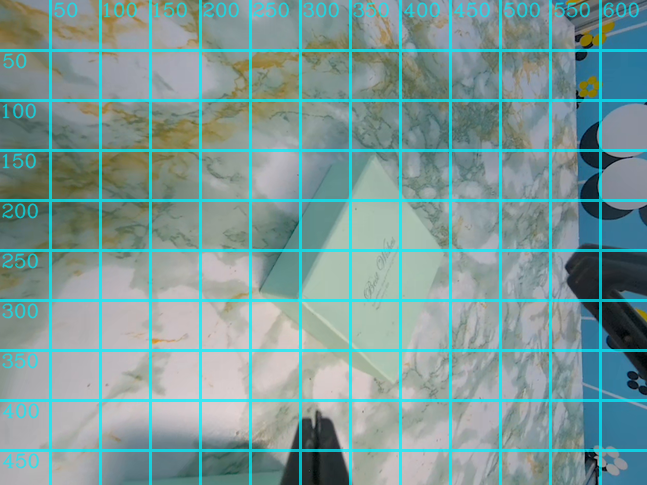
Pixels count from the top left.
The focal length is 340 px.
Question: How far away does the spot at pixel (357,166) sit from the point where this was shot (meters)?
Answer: 0.206 meters

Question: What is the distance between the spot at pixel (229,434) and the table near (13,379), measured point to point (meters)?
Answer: 0.098 meters

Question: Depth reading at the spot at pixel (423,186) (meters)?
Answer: 0.300 meters

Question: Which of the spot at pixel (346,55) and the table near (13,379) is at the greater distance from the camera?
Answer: the spot at pixel (346,55)

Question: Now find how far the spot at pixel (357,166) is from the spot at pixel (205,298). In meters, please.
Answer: 0.110 meters

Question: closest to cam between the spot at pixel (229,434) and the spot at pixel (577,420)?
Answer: the spot at pixel (229,434)

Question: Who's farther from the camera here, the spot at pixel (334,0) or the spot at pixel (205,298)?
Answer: the spot at pixel (334,0)

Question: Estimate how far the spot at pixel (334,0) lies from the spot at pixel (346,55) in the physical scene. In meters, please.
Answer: 0.032 meters

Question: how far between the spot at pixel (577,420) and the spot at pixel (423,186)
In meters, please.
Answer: 0.542 meters

